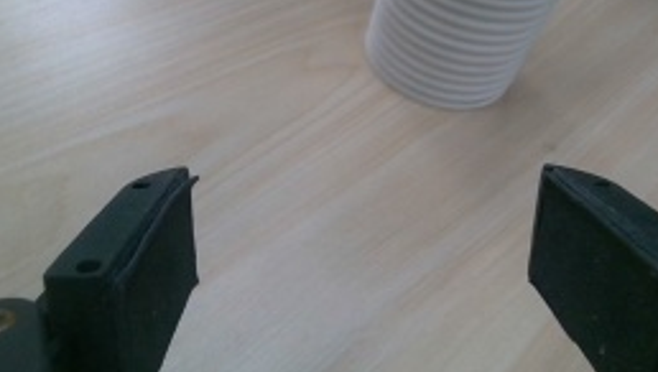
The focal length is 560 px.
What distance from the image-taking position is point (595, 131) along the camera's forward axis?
0.850 ft

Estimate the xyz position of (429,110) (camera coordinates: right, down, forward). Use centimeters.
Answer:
(4.4, -3.3, 24.5)

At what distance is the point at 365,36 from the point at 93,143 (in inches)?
5.46

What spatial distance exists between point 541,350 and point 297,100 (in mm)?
132

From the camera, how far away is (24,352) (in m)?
0.06

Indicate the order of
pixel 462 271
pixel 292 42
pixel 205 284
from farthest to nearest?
1. pixel 292 42
2. pixel 462 271
3. pixel 205 284

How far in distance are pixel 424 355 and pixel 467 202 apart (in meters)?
0.07

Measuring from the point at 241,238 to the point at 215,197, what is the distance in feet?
0.06

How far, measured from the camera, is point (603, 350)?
0.276ft

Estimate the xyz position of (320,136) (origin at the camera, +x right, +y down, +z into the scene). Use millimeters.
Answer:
(-4, -20, 224)

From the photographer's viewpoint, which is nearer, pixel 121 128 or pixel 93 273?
pixel 93 273

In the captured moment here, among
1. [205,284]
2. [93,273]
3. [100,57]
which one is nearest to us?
[93,273]

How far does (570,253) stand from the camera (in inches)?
3.63

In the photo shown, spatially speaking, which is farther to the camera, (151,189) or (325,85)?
(325,85)

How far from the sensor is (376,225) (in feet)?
0.66

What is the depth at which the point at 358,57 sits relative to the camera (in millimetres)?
260

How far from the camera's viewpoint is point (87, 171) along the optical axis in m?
0.19

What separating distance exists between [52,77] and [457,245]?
17.1 cm

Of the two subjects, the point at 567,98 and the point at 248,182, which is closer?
the point at 248,182

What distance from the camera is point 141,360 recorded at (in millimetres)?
75

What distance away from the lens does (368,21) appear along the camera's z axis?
0.916 feet

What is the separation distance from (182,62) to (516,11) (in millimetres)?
138

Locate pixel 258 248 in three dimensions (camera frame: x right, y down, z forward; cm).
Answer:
(-2.4, 2.1, 18.6)
